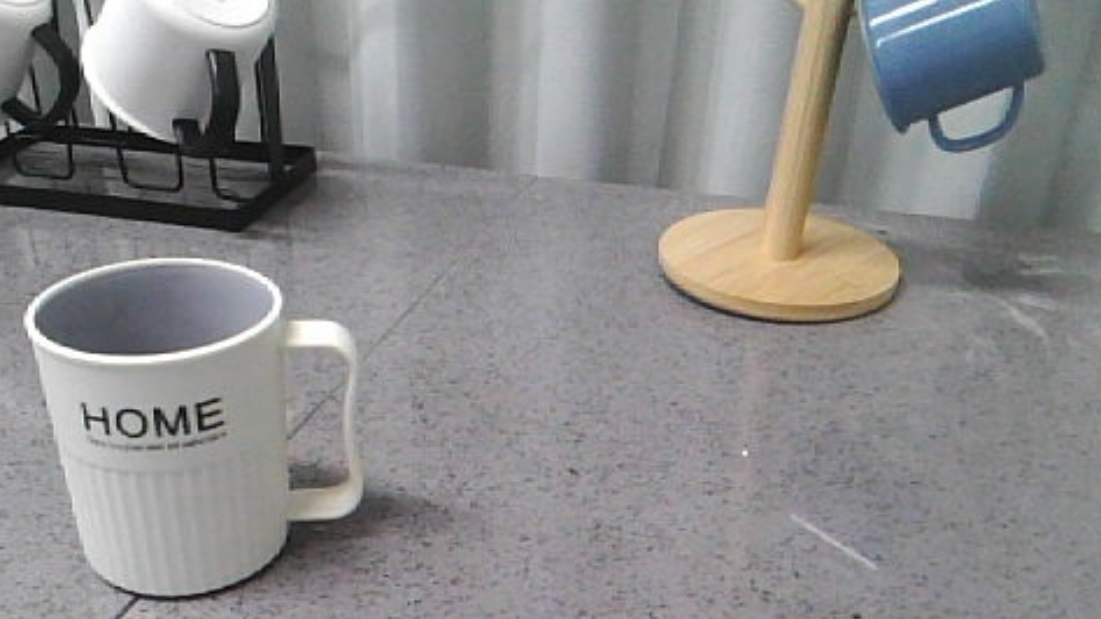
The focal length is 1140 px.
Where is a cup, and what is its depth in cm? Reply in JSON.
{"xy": [185, 473], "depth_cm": 37.1}
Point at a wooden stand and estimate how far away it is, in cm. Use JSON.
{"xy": [776, 261], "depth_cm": 62.0}
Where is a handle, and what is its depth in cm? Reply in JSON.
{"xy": [310, 506], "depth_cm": 42.3}
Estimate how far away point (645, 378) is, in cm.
53.7
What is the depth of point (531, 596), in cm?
40.1
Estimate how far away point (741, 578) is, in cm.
40.9
